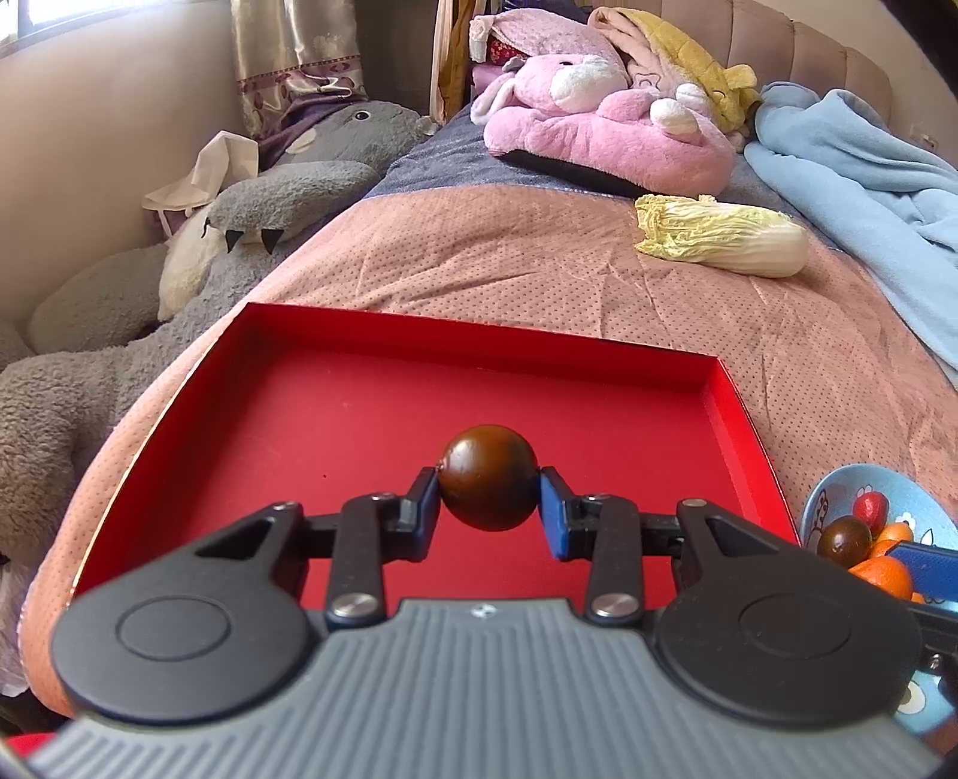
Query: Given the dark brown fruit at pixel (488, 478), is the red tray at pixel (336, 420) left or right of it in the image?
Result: Left.
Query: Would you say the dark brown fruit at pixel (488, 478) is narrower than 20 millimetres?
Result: No.
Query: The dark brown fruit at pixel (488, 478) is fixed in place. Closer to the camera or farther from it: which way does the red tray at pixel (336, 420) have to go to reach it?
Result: Closer.
